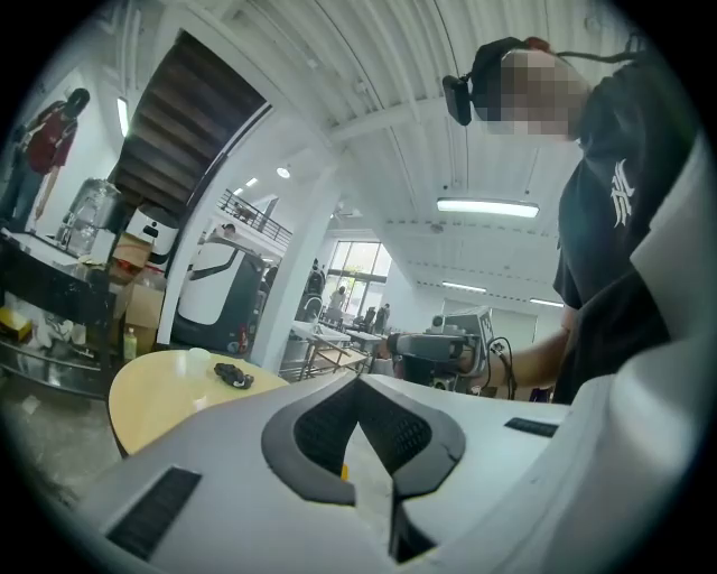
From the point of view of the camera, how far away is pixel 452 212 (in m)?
2.249

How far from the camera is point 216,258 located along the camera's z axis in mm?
1241

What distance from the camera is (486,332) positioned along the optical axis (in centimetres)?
21.6

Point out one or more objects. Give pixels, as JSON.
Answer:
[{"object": "tabletop", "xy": [163, 387]}]

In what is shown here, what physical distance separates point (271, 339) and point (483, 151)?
2727 mm

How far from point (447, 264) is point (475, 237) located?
5.294ft

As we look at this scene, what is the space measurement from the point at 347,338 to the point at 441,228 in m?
1.925

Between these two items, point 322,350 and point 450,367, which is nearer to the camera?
point 450,367

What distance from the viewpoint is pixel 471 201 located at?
1.549 m

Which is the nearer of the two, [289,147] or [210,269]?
[210,269]

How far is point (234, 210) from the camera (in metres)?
5.374

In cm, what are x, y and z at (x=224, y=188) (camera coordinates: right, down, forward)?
(-103.2, -75.9, 98.6)

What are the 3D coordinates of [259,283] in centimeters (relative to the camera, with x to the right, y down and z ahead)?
(-104.1, -4.8, 161.6)

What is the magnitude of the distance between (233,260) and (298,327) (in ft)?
2.925

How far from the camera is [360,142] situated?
1597mm

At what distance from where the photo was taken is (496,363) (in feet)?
0.701

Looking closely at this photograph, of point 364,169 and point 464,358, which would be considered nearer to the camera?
point 464,358

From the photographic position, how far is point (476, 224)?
2.292 m
